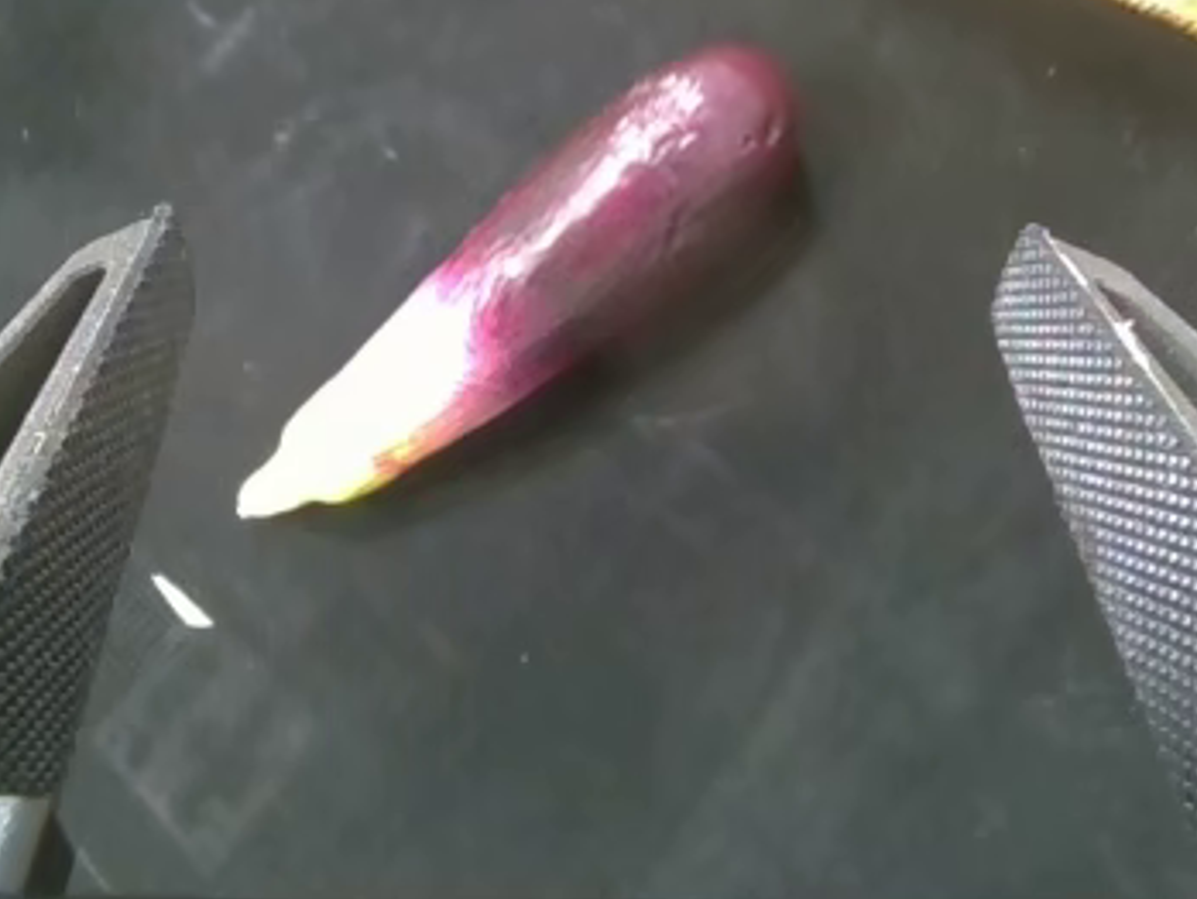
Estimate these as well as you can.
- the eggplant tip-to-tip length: 16.4 centimetres
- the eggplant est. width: 4.0 centimetres
